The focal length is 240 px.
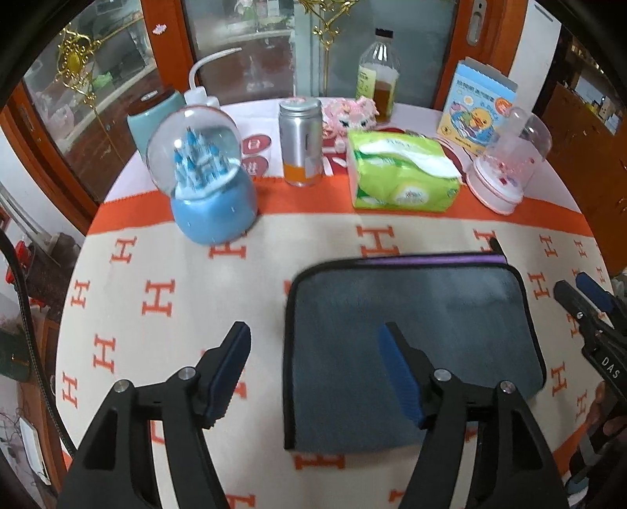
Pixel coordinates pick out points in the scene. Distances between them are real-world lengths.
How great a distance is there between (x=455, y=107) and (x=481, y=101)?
5.8cm

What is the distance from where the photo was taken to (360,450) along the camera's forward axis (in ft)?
0.512

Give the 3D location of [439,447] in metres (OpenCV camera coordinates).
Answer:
(0.033, 0.047, 0.042)

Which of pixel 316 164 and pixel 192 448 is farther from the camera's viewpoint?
pixel 316 164

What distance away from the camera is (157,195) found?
0.313 meters

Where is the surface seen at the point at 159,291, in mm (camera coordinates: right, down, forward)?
(-178, 30, 241)

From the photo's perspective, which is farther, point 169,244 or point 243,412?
point 169,244

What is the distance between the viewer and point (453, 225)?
0.283 meters

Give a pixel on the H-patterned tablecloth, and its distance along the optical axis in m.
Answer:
(157,274), 0.251 m

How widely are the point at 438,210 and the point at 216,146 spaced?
27.4cm

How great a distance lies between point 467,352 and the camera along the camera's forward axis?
0.644ft

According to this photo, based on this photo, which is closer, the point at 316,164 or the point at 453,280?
the point at 453,280

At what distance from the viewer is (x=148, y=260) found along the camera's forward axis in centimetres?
26.0

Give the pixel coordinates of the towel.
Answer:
[414,341]

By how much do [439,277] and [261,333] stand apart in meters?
0.196

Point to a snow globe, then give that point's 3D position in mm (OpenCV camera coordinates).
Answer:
[204, 176], at (-105, -87, 208)

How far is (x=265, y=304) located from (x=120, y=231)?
0.271 metres

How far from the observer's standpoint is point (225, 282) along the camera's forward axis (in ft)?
0.812

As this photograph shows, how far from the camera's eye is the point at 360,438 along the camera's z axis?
0.158 m

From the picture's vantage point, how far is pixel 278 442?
173 mm
